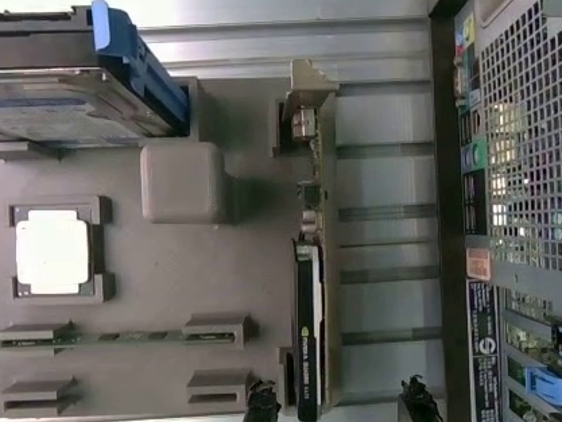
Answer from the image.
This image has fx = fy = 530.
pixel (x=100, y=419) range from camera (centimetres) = 34
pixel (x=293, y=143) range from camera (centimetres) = 33
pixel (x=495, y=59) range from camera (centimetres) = 26
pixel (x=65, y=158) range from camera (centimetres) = 34
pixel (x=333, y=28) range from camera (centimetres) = 34
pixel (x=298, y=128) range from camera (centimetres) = 27
